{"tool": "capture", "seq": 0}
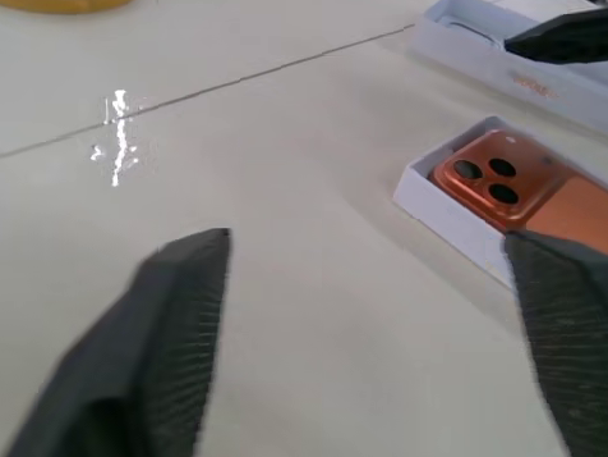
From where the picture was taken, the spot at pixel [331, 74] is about 32.7 centimetres away.
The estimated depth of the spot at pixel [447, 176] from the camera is 23.4 centimetres.
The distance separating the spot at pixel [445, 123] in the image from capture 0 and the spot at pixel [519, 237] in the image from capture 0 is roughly 23.1 centimetres.
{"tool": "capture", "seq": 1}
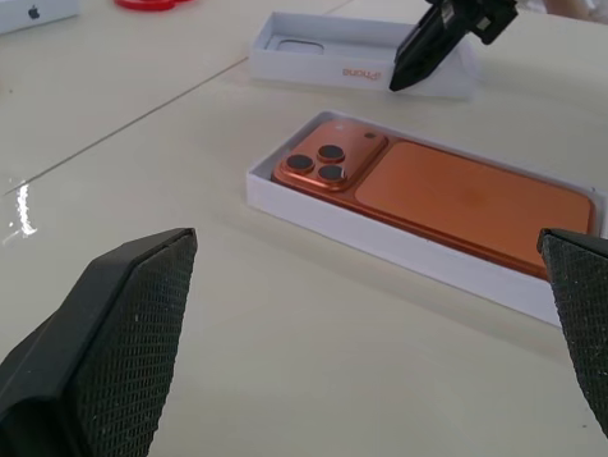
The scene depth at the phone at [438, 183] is 27.2 centimetres.
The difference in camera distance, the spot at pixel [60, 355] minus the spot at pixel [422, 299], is -17.2 centimetres.
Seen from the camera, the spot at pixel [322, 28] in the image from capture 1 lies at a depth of 47.6 centimetres.
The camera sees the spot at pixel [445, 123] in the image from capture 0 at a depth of 31.2 centimetres.
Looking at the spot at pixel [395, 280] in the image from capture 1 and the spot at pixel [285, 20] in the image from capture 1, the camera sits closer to the spot at pixel [395, 280] in the image from capture 1.
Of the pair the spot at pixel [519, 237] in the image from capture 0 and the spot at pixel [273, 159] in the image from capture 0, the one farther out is the spot at pixel [273, 159] in the image from capture 0.
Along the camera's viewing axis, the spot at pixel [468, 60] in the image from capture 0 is 36.4 centimetres out.
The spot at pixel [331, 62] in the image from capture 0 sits 34.0 centimetres from the camera.
